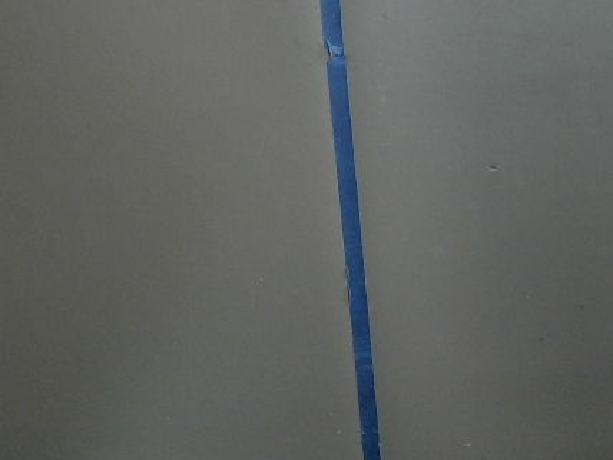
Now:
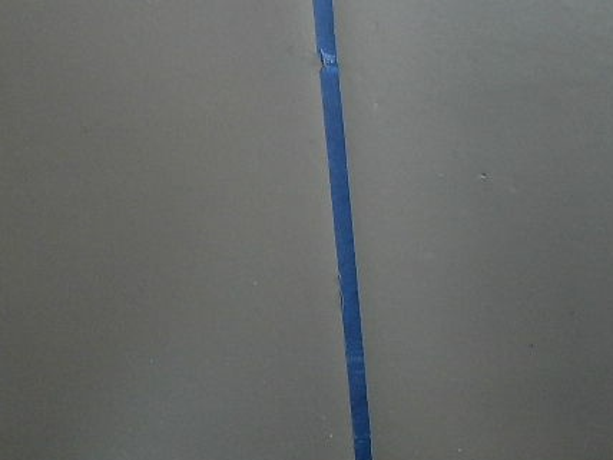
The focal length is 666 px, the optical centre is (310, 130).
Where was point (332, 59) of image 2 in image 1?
[339, 51]
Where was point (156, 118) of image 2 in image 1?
[161, 111]
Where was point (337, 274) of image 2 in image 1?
[344, 269]
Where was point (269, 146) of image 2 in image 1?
[276, 140]
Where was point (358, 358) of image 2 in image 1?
[366, 354]
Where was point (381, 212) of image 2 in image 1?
[389, 206]
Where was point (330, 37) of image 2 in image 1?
[336, 29]
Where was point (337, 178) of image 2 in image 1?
[344, 171]
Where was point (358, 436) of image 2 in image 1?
[367, 432]
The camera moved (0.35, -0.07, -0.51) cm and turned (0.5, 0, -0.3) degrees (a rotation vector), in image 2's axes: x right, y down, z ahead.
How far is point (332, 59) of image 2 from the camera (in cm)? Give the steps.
In image 1: (339, 51)
Lens distortion: small
Without the rotation = (339, 51) rotated by (-0.5, 0, 0.3) degrees = (339, 57)
Shift in x = 339 − 332 = 7 px, too small to triangulate
Estimated depth ≈ 34.3 cm
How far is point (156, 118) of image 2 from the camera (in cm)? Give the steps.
In image 1: (161, 111)
Lens distortion: small
Without the rotation = (161, 111) rotated by (-0.5, 0, 0.3) degrees = (161, 116)
Shift in x = 161 − 156 = 5 px, too small to triangulate
Estimated depth ≈ 34.3 cm
